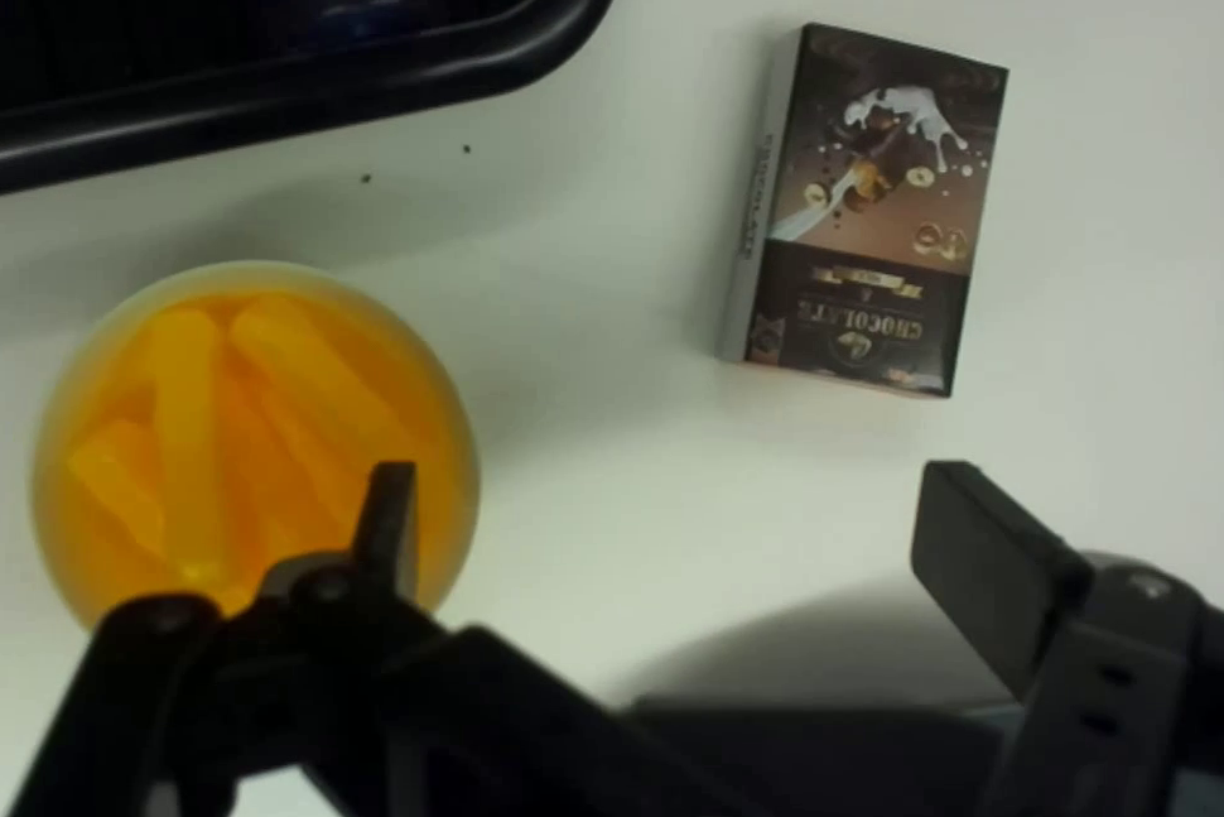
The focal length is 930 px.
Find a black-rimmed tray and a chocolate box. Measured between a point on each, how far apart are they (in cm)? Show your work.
Black-rimmed tray: at (380, 80), depth ≈ 17.8 cm
Chocolate box: at (871, 215), depth ≈ 20.8 cm
Gap across the image ≈ 10.9 cm
Depth gap = 20.8 − 17.8 = 3.0 cm
Distance = √(gap across the image² + depth gap²) = √(10.9² + 3.0²) = 11.3 cm
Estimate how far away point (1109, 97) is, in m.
0.232
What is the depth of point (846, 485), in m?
0.231
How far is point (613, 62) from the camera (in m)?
0.216
